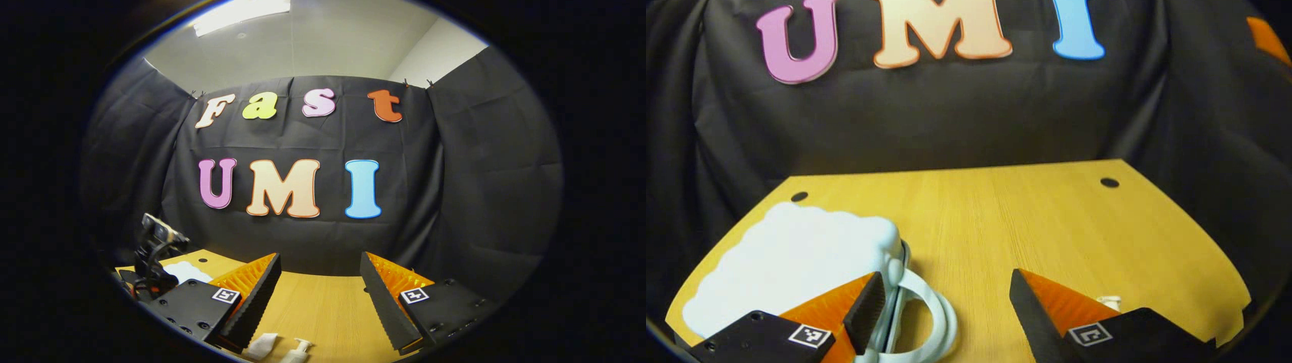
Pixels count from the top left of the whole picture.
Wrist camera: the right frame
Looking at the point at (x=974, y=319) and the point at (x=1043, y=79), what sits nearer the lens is the point at (x=974, y=319).
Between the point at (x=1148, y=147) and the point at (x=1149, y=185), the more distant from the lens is the point at (x=1148, y=147).
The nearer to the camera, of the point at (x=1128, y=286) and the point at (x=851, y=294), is the point at (x=851, y=294).
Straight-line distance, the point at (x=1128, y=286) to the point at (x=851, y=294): 360 mm.
